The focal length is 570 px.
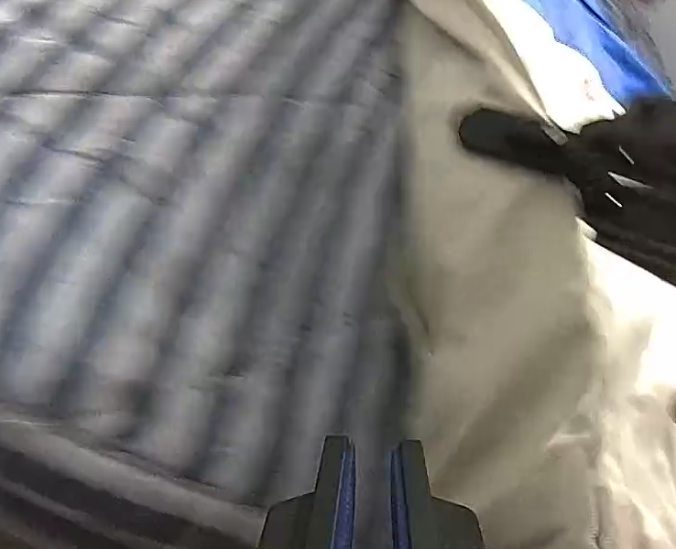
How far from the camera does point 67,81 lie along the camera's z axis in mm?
176

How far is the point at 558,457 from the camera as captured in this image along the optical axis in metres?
0.165

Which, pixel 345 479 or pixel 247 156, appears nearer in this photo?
pixel 345 479

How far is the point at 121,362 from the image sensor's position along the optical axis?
153 millimetres

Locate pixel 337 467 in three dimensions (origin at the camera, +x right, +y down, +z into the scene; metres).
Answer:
(0.000, 0.037, 0.106)

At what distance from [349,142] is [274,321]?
10.2cm

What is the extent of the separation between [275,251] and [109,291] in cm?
6.5

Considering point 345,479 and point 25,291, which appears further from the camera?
point 25,291

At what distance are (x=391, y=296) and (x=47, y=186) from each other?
13.8 centimetres

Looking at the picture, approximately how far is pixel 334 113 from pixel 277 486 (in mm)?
167

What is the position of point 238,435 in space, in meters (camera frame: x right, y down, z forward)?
(-0.030, 0.048, 0.165)

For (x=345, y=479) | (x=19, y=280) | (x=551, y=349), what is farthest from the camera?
(x=551, y=349)

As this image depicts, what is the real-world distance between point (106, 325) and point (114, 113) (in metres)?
0.078

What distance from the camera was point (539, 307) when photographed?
0.631 ft

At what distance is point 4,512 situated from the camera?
12.2cm

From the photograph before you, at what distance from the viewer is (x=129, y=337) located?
158 mm

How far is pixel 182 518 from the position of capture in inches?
5.73

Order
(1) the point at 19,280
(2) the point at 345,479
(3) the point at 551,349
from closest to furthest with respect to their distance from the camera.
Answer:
(2) the point at 345,479, (1) the point at 19,280, (3) the point at 551,349

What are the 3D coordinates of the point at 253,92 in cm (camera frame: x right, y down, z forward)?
(-3.6, -7.7, 23.0)

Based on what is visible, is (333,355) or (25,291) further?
(333,355)

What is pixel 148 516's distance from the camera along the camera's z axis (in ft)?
0.464

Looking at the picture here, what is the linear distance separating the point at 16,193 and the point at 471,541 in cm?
15.3

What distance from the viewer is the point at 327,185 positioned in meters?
0.233
